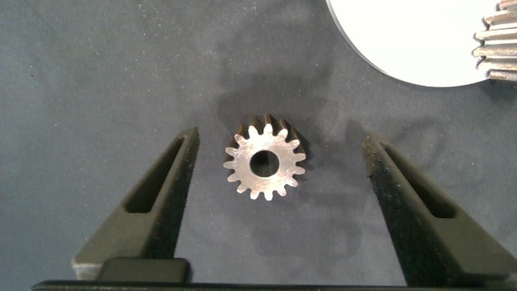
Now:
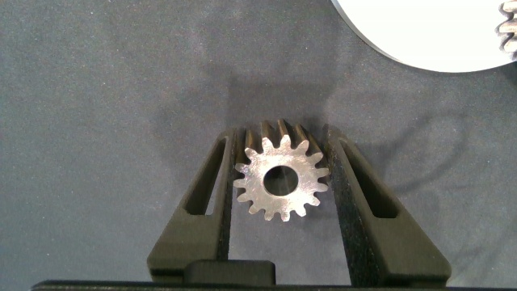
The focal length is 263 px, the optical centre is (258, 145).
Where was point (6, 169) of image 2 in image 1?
[62, 160]
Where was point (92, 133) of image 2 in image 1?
[136, 131]
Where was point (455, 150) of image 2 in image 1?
[443, 153]
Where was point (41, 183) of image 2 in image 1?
[89, 172]
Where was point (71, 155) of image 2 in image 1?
[116, 149]
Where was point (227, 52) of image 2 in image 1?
[252, 66]
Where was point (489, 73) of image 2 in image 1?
[469, 88]
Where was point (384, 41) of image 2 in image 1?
[381, 60]
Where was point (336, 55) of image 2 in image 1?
[341, 71]
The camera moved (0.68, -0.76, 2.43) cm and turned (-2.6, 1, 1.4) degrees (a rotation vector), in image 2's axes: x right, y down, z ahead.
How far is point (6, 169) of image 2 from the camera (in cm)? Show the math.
Match in image 1: (62, 160)
Lens distortion: small
Corrected for the turn = (62, 160) rotated by (2.6, -1, -1.4) degrees = (55, 153)
Disparity in x = 55 - 6 = 49 px
Pixels from centre = 55 - 258 = -203 px
Depth = (focal length * move right - pixels from centre * move ahead) / disparity = (263 * 0.68 - (-203) * 2.43) / 49 = (178.84 - (-493.29)) / 49 = 672.13 / 49 = 13.7 cm
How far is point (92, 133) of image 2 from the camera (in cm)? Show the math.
Match in image 1: (136, 131)
Lens distortion: small
Corrected for the turn = (136, 131) rotated by (2.6, -1, -1.4) degrees = (130, 122)
Disparity in x = 130 - 92 = 38 px
Pixels from centre = 130 - 258 = -128 px
Depth = (focal length * move right - pixels from centre * move ahead) / disparity = (263 * 0.68 - (-128) * 2.43) / 38 = (178.84 - (-311.04)) / 38 = 489.88 / 38 = 12.9 cm
